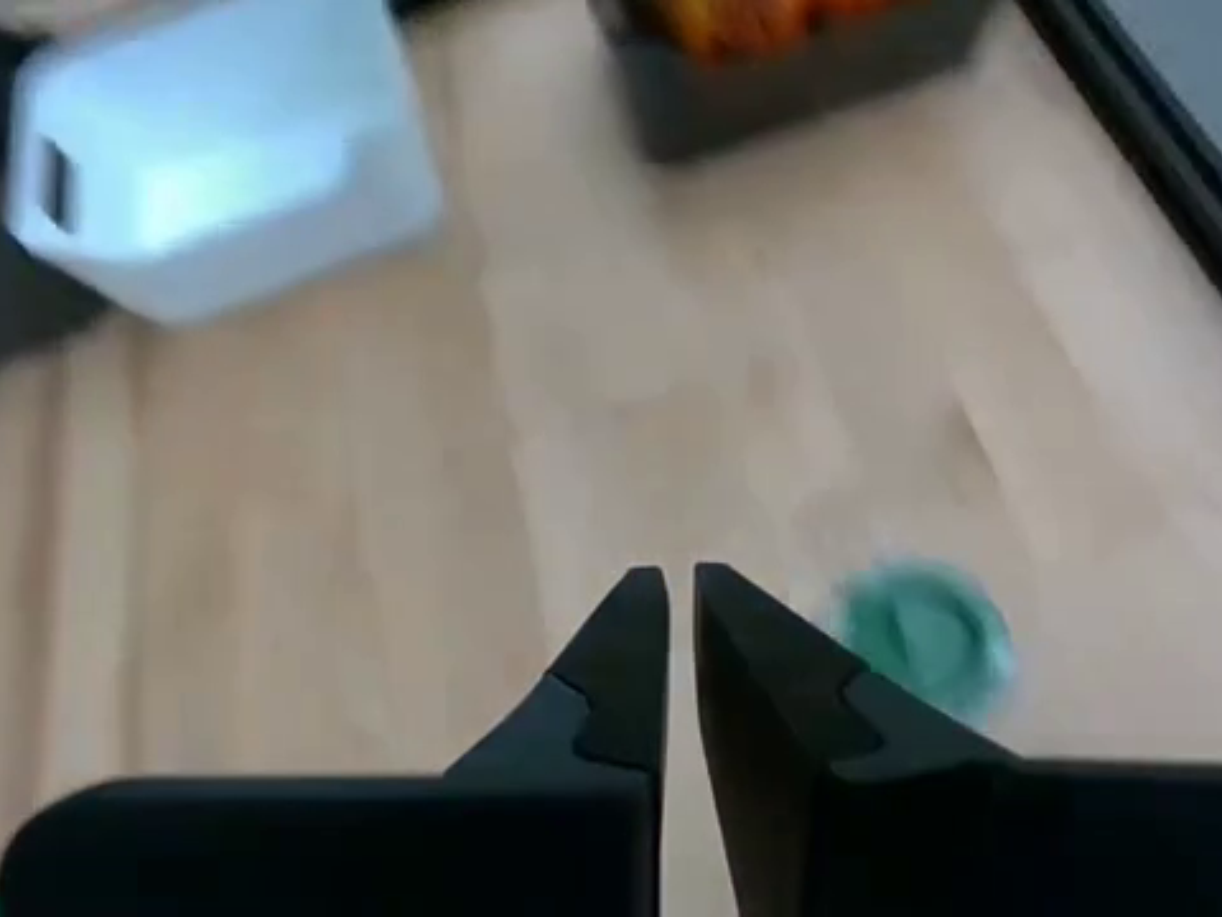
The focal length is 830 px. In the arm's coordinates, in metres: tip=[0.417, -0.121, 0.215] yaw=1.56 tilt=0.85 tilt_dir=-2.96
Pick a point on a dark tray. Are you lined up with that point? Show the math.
Dark tray: at (793, 72)
Where the gripper would land if lowered vertically: (746, 783)
Gap right in the image ≈ 0.048 m
Gap up in the image ≈ 0.296 m
Image right, in the arm's axes = (cos(yaw), sin(yaw)) = (cos(1.56), sin(1.56)) = (0.011, 1.000)
Image up, in the arm's axes = (-sin(yaw), cos(yaw)) = (-1.000, 0.011)
Move = gap right · image right + gap up · image up = 0.048 · (0.011, 1.000) + 0.296 · (-1.000, 0.011) = (-0.295, 0.051) m
New position = tip + move = (0.417, -0.121) + (-0.295, 0.051) = (0.122, -0.070) m
Length of the move = √((-0.295)² + 0.051²) = 0.299 m
Lined up (within 0.02 m)? 0.299 ≥ 0.02, so no
